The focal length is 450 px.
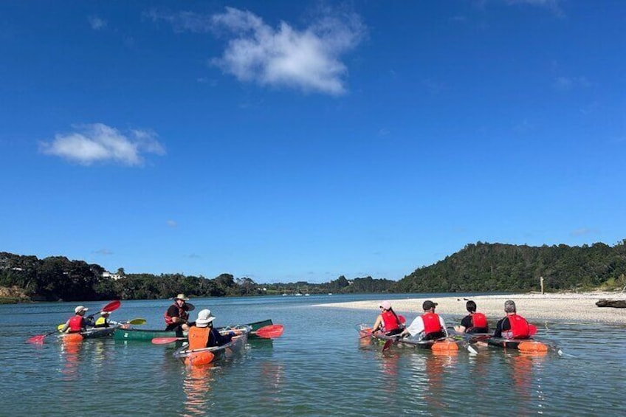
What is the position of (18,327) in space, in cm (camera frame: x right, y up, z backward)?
(-2470, -995, -3791)

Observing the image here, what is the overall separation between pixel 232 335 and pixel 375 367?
6.73 metres

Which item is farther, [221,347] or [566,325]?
[566,325]

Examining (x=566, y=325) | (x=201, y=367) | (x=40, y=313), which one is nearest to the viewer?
(x=201, y=367)

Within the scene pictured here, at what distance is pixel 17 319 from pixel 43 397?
149 feet

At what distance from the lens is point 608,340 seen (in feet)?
62.0

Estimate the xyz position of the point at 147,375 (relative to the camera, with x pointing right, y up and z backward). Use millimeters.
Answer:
(-5172, -5207, -14125)

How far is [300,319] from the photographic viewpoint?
39.3m

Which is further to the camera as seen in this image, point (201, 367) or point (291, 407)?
point (201, 367)

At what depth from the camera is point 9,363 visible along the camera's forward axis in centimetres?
1736

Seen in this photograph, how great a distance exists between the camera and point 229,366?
15.0 m

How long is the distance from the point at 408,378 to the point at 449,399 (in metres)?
2.54

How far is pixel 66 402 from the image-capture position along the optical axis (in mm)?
10906

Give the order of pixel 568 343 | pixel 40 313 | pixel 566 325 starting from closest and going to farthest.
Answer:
pixel 568 343, pixel 566 325, pixel 40 313

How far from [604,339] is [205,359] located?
16437 mm

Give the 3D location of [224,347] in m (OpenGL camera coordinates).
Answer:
(-3.13, -4.92, -16.05)

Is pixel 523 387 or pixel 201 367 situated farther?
pixel 201 367

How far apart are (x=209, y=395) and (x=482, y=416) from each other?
6290mm

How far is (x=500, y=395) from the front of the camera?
10.3 meters

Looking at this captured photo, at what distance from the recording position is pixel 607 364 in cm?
1386

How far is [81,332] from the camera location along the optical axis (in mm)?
23344

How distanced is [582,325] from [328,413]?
21.6m

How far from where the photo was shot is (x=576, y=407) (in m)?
9.35
